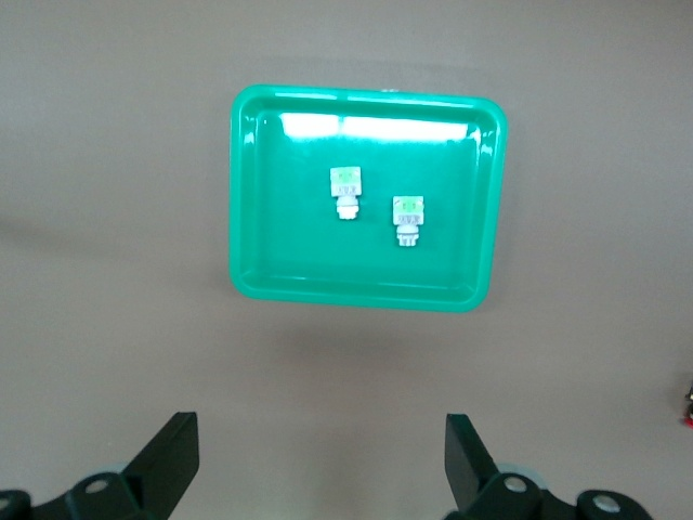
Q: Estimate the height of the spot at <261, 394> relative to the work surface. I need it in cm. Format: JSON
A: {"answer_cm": 0.0}
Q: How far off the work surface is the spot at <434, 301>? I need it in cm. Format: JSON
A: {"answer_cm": 2.7}
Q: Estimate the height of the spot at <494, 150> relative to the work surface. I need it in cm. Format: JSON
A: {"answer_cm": 2.1}
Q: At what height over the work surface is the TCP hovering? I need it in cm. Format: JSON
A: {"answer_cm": 40.0}
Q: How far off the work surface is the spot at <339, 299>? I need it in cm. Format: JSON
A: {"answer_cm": 2.5}
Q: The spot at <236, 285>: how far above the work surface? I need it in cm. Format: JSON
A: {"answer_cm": 2.7}
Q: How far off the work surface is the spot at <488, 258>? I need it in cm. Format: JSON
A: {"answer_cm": 2.7}
